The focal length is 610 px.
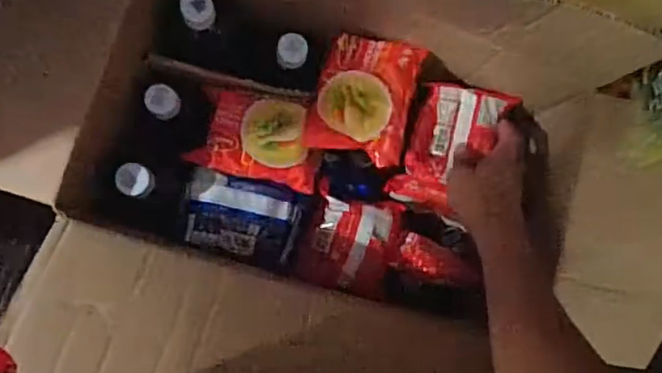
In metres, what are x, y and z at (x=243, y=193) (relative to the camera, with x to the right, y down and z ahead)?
(-0.086, 0.007, 0.603)

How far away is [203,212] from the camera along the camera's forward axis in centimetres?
59.1

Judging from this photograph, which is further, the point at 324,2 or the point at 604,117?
the point at 324,2

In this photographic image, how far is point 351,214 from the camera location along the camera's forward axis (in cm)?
63.6

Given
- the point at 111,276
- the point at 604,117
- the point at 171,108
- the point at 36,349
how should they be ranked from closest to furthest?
the point at 36,349 < the point at 111,276 < the point at 604,117 < the point at 171,108

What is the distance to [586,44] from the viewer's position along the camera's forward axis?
531mm

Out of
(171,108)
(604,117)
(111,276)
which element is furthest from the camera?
(171,108)

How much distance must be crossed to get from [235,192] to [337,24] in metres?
0.20

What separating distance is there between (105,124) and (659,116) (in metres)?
0.48

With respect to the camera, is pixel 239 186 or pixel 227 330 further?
pixel 239 186

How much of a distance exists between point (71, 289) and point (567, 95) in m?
0.47

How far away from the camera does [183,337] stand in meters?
0.46

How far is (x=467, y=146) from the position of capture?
64.1 centimetres

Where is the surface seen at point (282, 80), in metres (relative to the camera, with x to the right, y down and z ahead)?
(-0.052, -0.116, 0.676)

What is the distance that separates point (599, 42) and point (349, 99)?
0.24 meters

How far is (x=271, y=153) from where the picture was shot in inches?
24.22

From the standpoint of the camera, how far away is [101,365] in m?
0.44

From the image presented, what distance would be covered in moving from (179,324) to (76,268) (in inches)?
3.63

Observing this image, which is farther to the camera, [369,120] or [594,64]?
[369,120]

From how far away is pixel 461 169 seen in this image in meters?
0.59

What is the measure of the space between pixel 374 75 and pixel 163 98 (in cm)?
20.7

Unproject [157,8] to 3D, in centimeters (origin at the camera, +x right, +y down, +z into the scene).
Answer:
(-16.8, -17.3, 60.8)

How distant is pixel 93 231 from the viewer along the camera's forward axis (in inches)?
19.93
